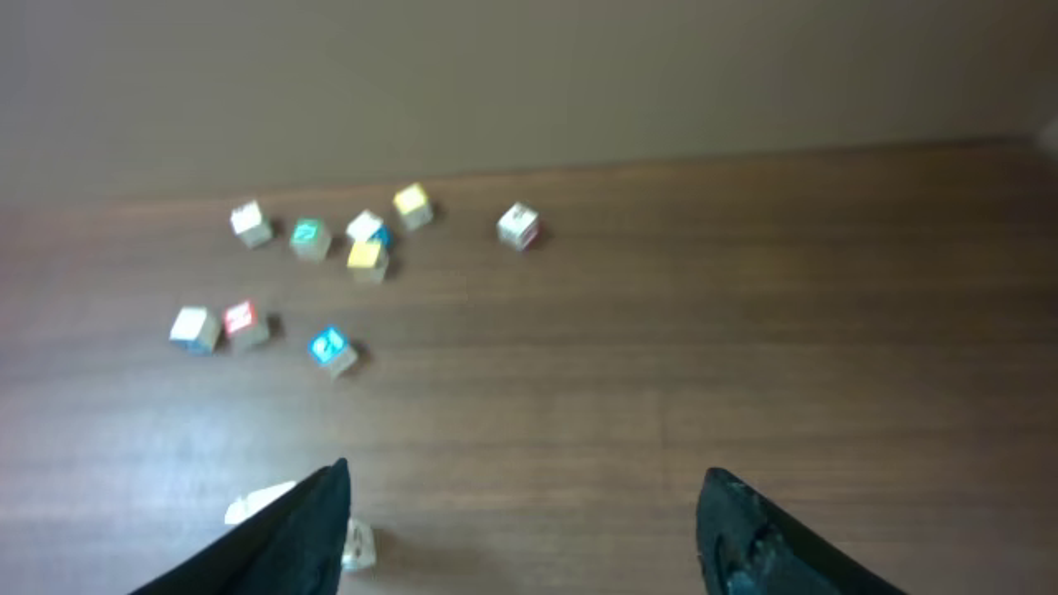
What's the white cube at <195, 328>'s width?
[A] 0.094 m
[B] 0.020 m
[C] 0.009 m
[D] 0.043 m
[D]
